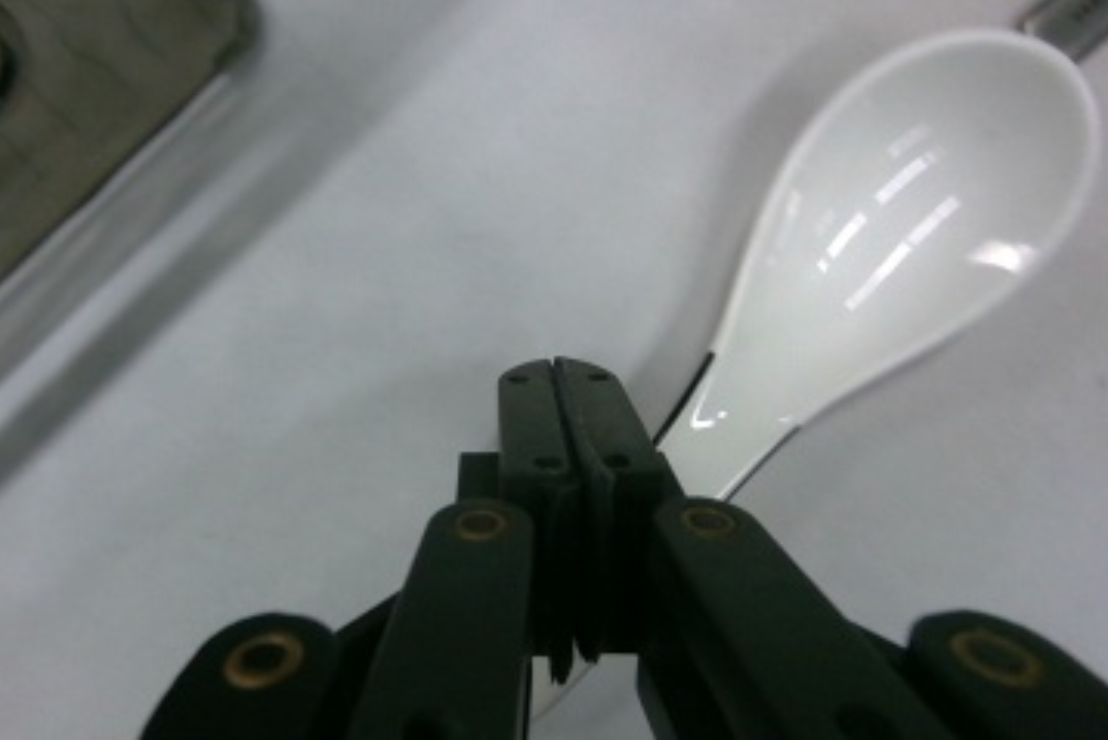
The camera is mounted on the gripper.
Prompt: I'm about to grab the white ceramic spoon seen at (933,181). How wide is it? Measure in centimetres. Use a full sentence.
Response: A grasp on the white ceramic spoon seen at (933,181) requires a jaw opening of about 4.3 cm.

